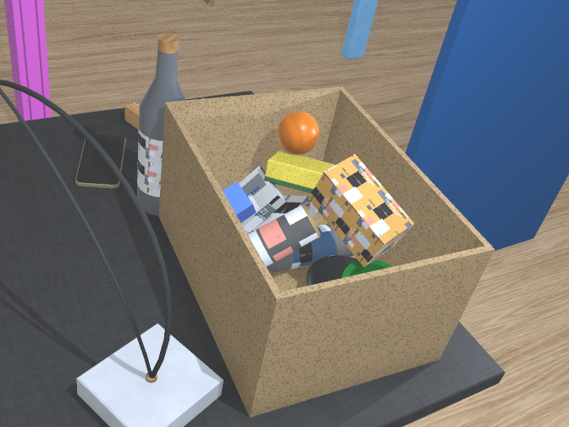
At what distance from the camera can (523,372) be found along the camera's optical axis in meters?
2.154

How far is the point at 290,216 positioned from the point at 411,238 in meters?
0.184

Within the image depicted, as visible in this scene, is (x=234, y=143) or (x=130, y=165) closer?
(x=234, y=143)

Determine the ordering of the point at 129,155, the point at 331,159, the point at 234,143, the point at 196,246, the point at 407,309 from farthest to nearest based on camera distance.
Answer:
the point at 129,155 > the point at 331,159 > the point at 234,143 > the point at 196,246 > the point at 407,309

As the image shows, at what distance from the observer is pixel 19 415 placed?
0.780m

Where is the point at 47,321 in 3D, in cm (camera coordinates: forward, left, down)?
(89.2, 32.3, 14.7)

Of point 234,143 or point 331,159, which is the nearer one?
point 234,143

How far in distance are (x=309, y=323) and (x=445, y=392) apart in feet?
0.926

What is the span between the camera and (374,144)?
100.5 centimetres

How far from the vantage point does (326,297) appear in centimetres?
72.9

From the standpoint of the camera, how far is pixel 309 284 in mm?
983

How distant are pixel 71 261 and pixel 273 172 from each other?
33.2 centimetres

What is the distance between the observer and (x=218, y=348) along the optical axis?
0.905 meters

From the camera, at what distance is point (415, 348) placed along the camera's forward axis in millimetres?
900

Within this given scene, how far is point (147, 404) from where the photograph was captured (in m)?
0.779

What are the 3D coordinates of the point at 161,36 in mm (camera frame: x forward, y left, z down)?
(935, 176, -253)

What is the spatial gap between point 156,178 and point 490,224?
67.26 inches

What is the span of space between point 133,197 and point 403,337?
0.405m

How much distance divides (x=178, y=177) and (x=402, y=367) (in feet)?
1.370

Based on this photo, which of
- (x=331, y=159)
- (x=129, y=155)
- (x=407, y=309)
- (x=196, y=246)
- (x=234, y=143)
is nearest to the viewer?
(x=407, y=309)

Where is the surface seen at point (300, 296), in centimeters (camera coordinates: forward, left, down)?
(70.6, -1.7, 8.9)

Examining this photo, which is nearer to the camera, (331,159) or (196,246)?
(196,246)

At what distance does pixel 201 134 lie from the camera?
3.310 feet
